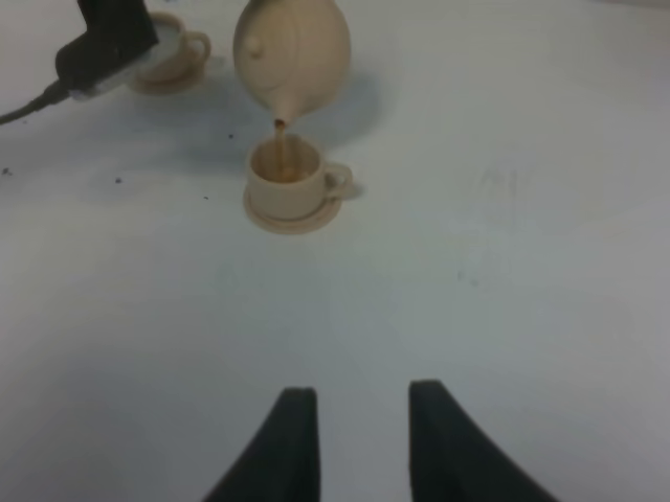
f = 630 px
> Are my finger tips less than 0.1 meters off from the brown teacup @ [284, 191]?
no
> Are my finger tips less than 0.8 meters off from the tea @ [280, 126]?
yes
